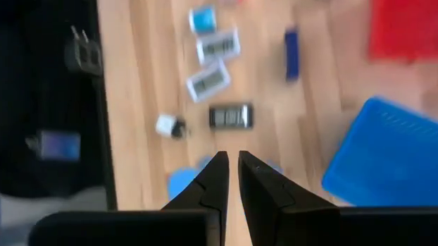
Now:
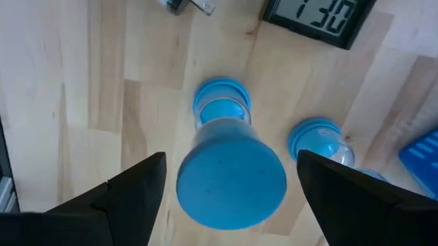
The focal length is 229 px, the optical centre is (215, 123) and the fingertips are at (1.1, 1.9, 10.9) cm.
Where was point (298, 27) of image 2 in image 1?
[229, 127]
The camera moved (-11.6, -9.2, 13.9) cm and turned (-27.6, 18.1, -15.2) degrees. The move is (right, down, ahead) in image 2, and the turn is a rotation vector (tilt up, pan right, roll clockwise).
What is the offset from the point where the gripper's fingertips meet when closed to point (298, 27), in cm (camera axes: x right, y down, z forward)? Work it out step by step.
In image 1: (229, 127)
Lens distortion: small
Without the rotation = (229, 127) rotated by (27.6, -18.1, 15.2) degrees = (167, 0)
Shift in x = 167 - 298 = -131 px
Pixels from centre = 167 - 215 = -48 px
Depth = (focal length · move right - pixels from centre · move ahead) / shift = (229 · (-11.6) - (-48) · 13.9) / (-131) = (-2656.4 - (-667.2)) / (-131) = -1989.2 / (-131) = 15.2 cm
Right of the camera = (x - centre x) · depth / focal length = (298 - 215) · 15.2 / 229 = 5.5 cm
Down from the camera = (y - centre y) · depth / focal length = (27 - 123) · 15.2 / 229 = -6.4 cm
Offset = (right, down, depth) - fingertips = (5.5, -6.4, 15.2) - (1.1, 1.9, 10.9) = (4.4, -8.3, 4.3) cm
If I closed now, would that point be between the fingertips? no
